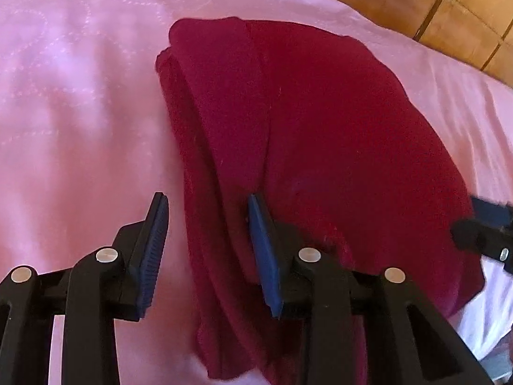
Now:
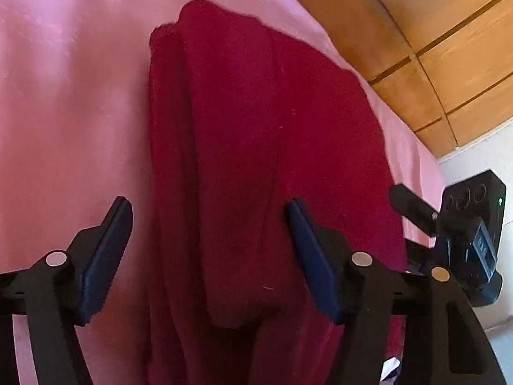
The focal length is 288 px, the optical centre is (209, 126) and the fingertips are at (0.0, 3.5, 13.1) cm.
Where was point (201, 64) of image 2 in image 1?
[189, 77]
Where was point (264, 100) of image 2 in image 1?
[250, 89]
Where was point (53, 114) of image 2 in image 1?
[98, 152]
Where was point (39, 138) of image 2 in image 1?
[90, 170]
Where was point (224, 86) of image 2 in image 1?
[209, 86]
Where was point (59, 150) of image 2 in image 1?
[107, 175]
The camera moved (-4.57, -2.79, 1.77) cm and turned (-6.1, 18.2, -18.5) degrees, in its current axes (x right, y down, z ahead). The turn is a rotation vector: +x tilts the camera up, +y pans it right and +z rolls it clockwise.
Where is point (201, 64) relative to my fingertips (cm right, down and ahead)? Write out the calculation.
In image 1: (189, 77)
Lens distortion: small
Without the rotation = (189, 77) rotated by (6.1, -18.2, 18.5) degrees = (116, 21)
Shift in x = 116 - 201 = -85 px
Pixels from centre = 116 - 209 = -93 px
Depth = (focal length · move right - pixels from centre · move ahead) / shift = (288 · (-4.57) - (-93) · 1.77) / (-85) = (-1316.16 - (-164.61)) / (-85) = -1151.55 / (-85) = 13.5 cm
Right of the camera = (x - centre x) · depth / focal length = (201 - 209) · 13.5 / 288 = -0.4 cm
Down from the camera = (y - centre y) · depth / focal length = (64 - 126) · 13.5 / 288 = -2.9 cm
Offset = (right, down, depth) - fingertips = (-0.4, -2.9, 13.5) - (0.0, 3.5, 13.1) = (-0.4, -6.4, 0.4) cm
Would closing now pinch that exact spot? no
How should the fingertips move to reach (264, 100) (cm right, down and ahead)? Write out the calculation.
In image 1: (250, 89)
Lens distortion: small
Without the rotation = (250, 89) rotated by (6.1, -18.2, 18.5) degrees = (174, 58)
Shift in x = 174 - 264 = -90 px
Pixels from centre = 174 - 209 = -35 px
Depth = (focal length · move right - pixels from centre · move ahead) / shift = (288 · (-4.57) - (-35) · 1.77) / (-90) = (-1316.16 - (-61.95)) / (-90) = -1254.21 / (-90) = 13.9 cm
Right of the camera = (x - centre x) · depth / focal length = (264 - 209) · 13.9 / 288 = 2.7 cm
Down from the camera = (y - centre y) · depth / focal length = (100 - 126) · 13.9 / 288 = -1.3 cm
Offset = (right, down, depth) - fingertips = (2.7, -1.3, 13.9) - (0.0, 3.5, 13.1) = (2.7, -4.8, 0.8) cm
Would closing now pinch that exact spot? no
